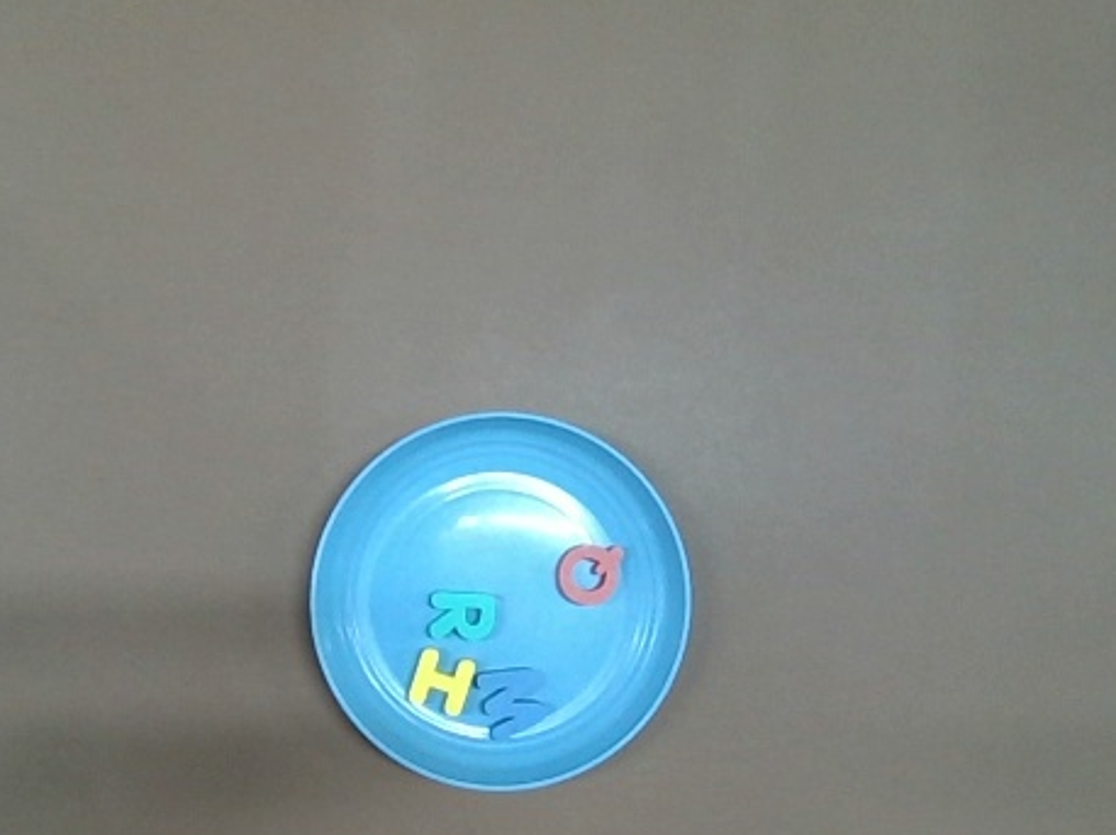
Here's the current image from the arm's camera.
The blue plate seen at (500, 592) is roughly 198 mm across.
